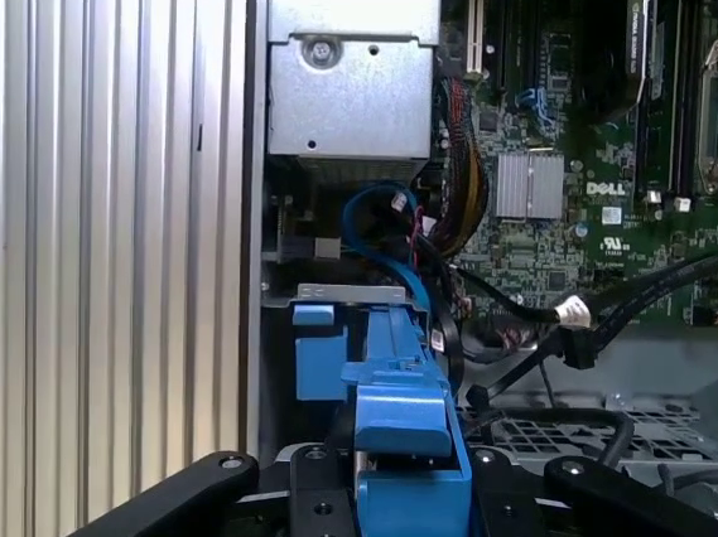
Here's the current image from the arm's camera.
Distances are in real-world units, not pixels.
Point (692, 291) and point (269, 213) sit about 0.300 m from each other.
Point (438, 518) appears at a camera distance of 0.101 m.
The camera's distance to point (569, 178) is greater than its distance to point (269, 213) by 0.122 m.
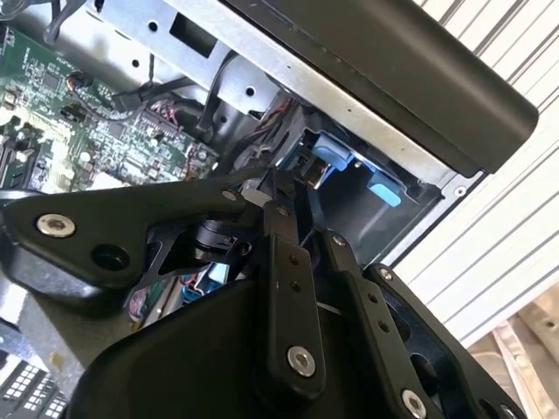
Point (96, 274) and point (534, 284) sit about 0.460 m from each other.
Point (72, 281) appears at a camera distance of 0.061 m.
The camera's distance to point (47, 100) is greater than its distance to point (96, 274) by 0.218 m.
